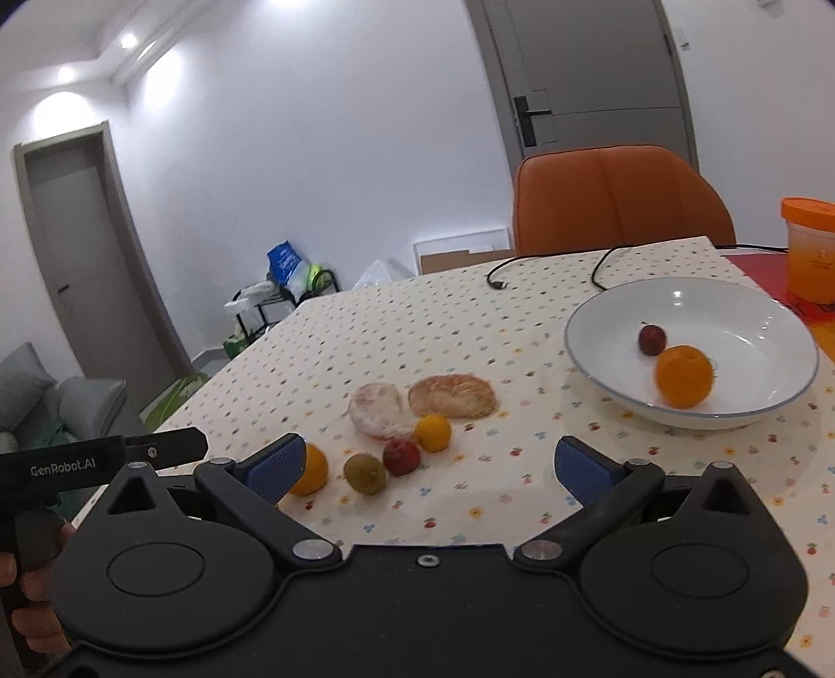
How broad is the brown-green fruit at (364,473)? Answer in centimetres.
2.9 centimetres
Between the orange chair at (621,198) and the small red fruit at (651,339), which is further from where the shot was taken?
The orange chair
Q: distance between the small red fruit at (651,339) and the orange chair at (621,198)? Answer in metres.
0.519 metres
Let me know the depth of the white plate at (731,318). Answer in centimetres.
27.0 centimetres
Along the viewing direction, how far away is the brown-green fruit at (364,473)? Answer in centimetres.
22.9 centimetres
